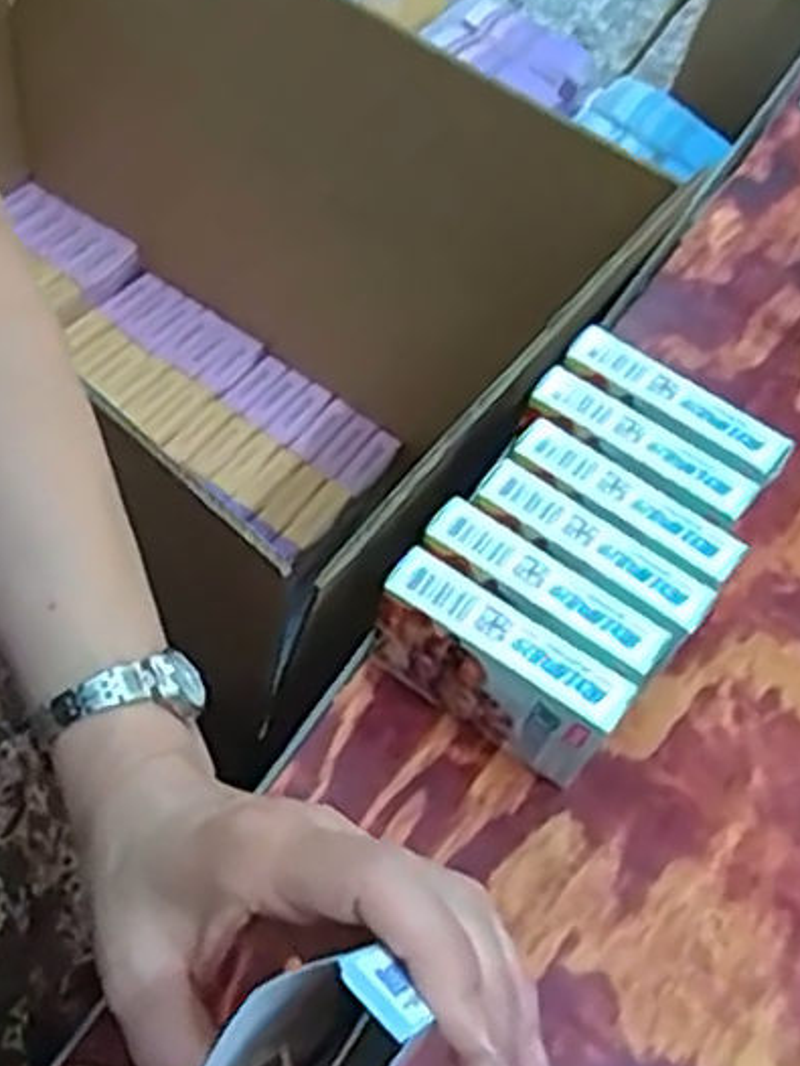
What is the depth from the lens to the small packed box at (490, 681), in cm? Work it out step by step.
Edge pixels: (381, 597), (605, 743)
Physical size parallel to the image plane ≈ 10.0 cm
Size in pixels = √((605 - 381)² + (743 - 597)²) = 267 px
Focal length ≈ 1190 px
Depth = focal length · physical size / size in pixels = 1190 · 10.0 / 267 = 44.6 cm
